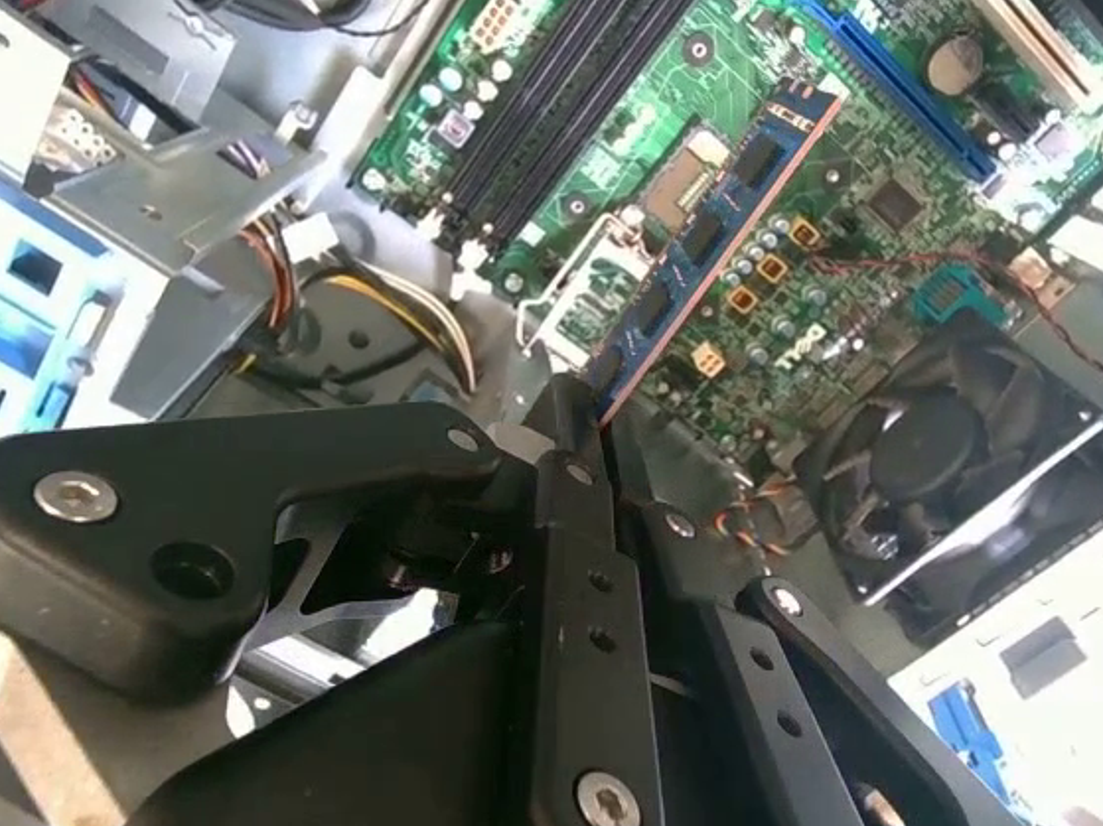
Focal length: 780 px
In camera coordinates, the ram has a depth of 14 cm.
The fan has a width of 9 cm.
